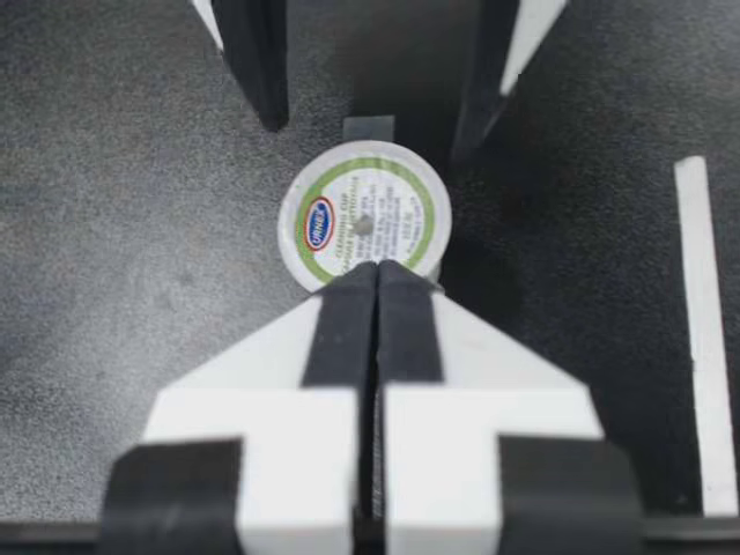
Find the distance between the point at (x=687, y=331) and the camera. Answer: 21.9 centimetres
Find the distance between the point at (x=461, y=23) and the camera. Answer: 26.7 centimetres
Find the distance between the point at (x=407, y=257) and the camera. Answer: 19.9 centimetres
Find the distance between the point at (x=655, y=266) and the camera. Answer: 22.7 centimetres
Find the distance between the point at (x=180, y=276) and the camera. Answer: 25.6 centimetres
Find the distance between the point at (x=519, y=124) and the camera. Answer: 25.0 centimetres
